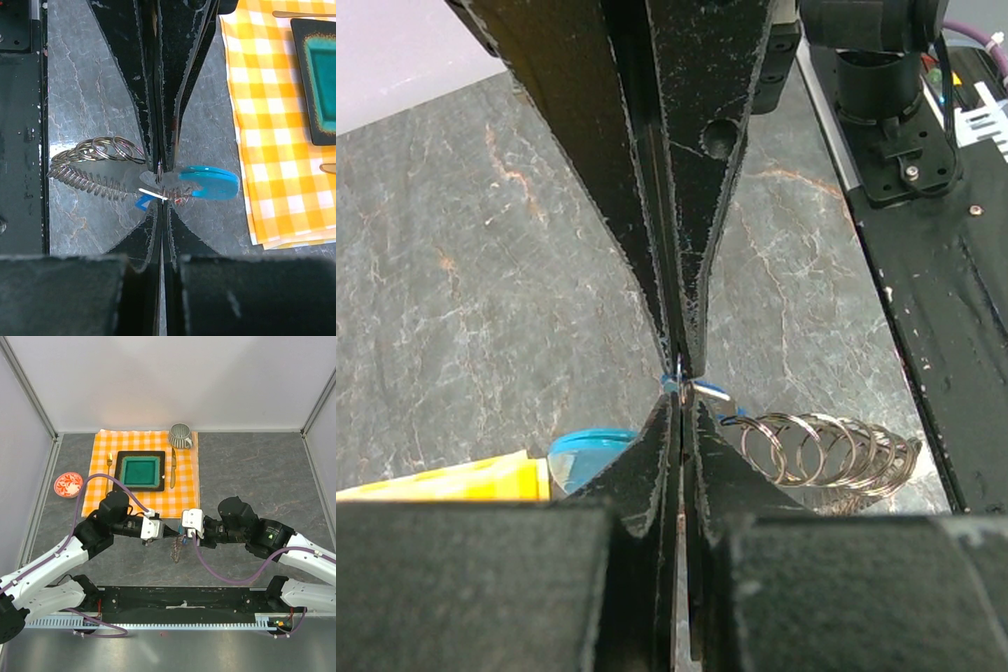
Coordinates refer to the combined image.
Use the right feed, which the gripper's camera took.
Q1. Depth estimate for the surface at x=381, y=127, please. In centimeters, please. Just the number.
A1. 68.2

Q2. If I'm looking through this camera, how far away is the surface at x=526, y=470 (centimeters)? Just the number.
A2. 38.9

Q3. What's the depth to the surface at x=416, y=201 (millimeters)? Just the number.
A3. 591

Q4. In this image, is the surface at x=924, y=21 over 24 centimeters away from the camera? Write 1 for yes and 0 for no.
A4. 1

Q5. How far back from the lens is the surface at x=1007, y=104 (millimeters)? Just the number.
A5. 413

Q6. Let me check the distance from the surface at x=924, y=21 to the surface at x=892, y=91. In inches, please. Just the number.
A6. 2.7

